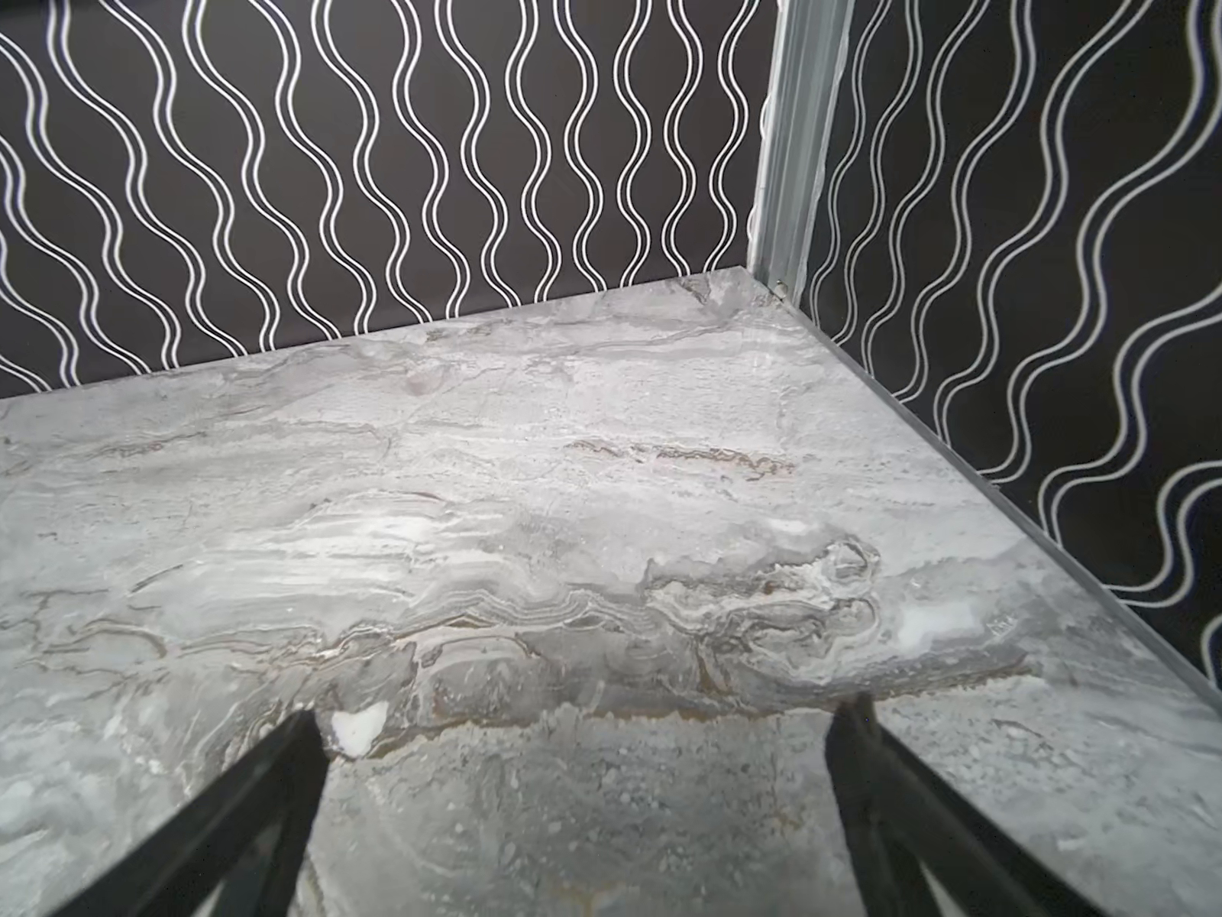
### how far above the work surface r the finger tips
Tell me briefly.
The tool tip's height over the work surface is 9.5 cm.

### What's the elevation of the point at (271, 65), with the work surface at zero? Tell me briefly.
Relative to the work surface, the height of the point at (271, 65) is 16.9 cm.

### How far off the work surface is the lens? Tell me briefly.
The lens's height over the work surface is 19.4 cm.

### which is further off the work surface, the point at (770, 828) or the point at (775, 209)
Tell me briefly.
The one that's higher is the point at (775, 209).

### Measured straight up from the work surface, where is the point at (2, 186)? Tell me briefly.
The point at (2, 186) is 12.5 cm above the work surface.

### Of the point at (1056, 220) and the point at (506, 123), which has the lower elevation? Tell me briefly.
Of the point at (1056, 220) and the point at (506, 123), the point at (1056, 220) is lower.

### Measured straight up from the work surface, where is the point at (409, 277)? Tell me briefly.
Relative to the work surface, the height of the point at (409, 277) is 2.1 cm.

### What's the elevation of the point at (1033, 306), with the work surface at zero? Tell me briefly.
Measured up from the work surface, the point at (1033, 306) is at 5.3 cm.

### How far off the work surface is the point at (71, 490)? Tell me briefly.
The point at (71, 490) is 0.0 cm above the work surface.

